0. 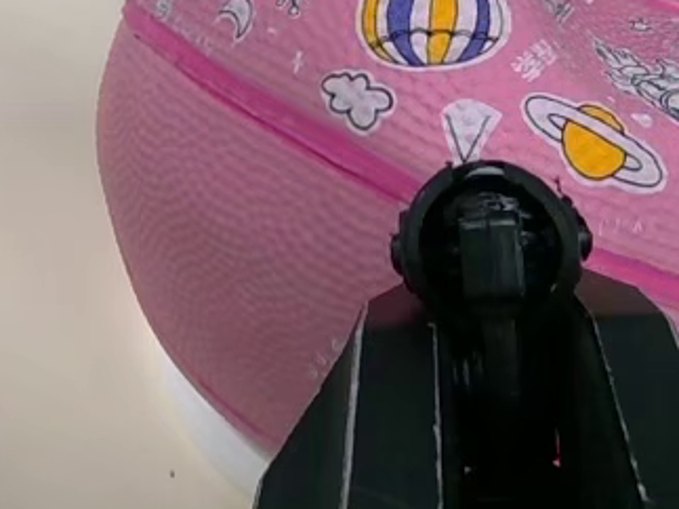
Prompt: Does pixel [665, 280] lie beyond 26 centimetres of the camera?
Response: no

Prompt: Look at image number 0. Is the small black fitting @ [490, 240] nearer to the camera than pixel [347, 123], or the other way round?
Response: The small black fitting @ [490, 240] is closer.

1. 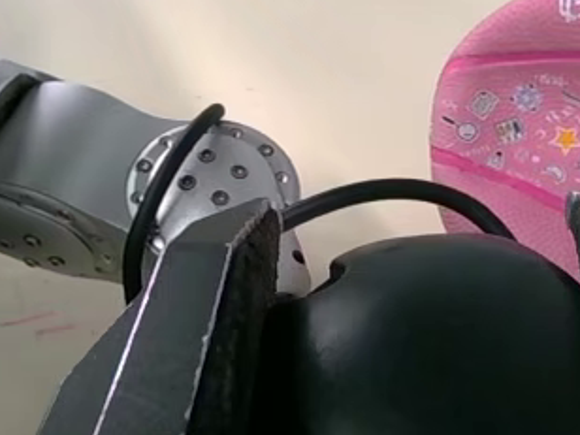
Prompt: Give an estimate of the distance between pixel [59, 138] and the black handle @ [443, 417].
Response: About 21.1 centimetres, straight-line.

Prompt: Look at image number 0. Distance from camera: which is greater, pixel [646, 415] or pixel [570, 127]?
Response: Looks like pixel [570, 127].

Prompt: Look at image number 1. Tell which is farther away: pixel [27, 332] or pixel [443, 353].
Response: Pixel [27, 332] is further.

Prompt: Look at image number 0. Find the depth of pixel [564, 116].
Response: Depth: 10.9 centimetres.

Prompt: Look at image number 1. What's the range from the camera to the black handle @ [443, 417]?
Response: Roughly 6.8 centimetres.

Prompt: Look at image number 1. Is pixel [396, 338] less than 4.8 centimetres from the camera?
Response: no

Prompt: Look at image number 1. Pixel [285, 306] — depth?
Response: It's roughly 8.7 centimetres from the lens.

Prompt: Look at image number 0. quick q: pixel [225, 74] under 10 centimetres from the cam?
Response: no

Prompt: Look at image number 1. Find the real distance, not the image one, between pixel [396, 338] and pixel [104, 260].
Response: Looks like 20.3 centimetres.

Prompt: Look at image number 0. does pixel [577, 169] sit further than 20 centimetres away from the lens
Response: no

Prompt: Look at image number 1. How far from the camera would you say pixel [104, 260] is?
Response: About 26.2 centimetres.

